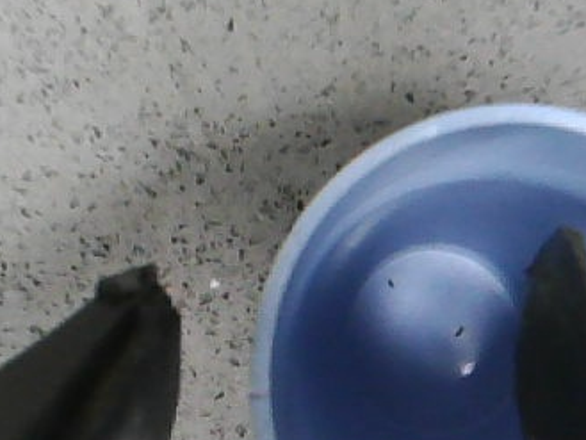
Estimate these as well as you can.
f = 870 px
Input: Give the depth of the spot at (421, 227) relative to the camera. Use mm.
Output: 188 mm
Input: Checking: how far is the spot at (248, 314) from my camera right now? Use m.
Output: 0.23 m
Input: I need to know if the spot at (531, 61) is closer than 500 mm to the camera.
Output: yes
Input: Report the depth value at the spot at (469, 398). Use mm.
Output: 201 mm
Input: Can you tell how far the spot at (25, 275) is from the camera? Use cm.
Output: 24 cm
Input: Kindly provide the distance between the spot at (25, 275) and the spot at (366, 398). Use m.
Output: 0.10 m
